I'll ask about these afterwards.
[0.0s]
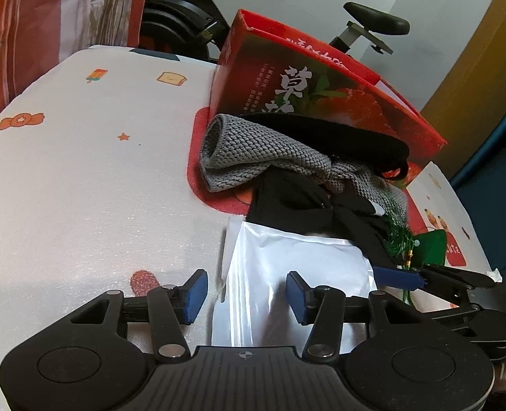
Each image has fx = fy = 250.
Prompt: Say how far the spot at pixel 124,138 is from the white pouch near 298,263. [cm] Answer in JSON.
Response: {"value_cm": 19.3}

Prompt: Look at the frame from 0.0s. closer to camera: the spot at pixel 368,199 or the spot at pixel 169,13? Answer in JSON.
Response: {"value": "spot at pixel 368,199"}

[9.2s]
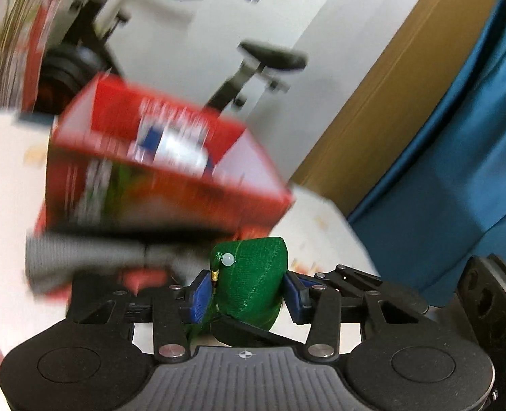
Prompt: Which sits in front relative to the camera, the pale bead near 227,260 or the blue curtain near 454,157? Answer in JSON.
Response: {"value": "pale bead"}

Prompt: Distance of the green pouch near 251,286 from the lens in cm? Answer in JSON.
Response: {"value_cm": 12.8}

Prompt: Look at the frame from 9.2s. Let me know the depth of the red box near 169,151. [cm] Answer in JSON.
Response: {"value_cm": 38.6}

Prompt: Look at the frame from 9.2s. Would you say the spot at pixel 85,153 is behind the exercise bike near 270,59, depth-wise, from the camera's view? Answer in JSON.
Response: {"value": false}

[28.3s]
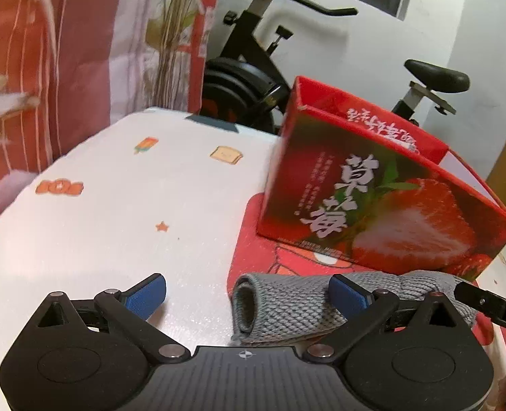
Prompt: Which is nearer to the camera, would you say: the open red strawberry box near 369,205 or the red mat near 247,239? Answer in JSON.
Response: {"value": "open red strawberry box"}

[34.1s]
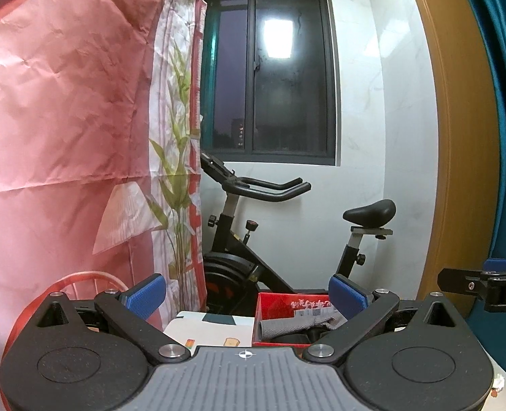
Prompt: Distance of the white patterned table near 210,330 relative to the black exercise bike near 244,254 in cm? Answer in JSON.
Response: {"value_cm": 47.4}

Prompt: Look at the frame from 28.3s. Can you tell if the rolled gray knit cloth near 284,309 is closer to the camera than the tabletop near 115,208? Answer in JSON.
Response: {"value": true}

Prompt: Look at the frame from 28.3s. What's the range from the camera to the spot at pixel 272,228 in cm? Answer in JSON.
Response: {"value_cm": 23.0}

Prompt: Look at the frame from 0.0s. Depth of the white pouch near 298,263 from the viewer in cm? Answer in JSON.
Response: {"value_cm": 17.4}

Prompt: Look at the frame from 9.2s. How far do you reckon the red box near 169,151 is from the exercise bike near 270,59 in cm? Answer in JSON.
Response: {"value_cm": 55.8}

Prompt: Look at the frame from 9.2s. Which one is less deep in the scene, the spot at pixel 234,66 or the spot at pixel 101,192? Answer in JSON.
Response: {"value": "spot at pixel 101,192"}

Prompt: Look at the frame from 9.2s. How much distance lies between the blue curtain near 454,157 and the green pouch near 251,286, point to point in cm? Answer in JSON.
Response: {"value_cm": 60.3}

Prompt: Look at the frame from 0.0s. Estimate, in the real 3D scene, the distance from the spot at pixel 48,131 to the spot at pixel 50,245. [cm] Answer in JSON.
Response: {"value_cm": 13.5}

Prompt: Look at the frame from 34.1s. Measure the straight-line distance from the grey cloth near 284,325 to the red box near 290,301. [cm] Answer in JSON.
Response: {"value_cm": 11.0}

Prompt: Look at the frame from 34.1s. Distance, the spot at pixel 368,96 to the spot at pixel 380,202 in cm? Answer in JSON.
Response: {"value_cm": 62.9}

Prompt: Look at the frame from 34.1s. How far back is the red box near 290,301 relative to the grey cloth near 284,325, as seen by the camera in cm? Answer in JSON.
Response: {"value_cm": 10.5}

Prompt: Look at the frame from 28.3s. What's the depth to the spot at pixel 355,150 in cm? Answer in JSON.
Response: {"value_cm": 17.2}

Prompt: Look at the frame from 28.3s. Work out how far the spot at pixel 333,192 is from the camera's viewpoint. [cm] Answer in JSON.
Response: {"value_cm": 19.5}

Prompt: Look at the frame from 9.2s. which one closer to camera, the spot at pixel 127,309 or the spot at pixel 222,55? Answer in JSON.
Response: {"value": "spot at pixel 127,309"}

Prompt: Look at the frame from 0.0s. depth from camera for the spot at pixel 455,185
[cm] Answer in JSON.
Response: {"value_cm": 74.7}

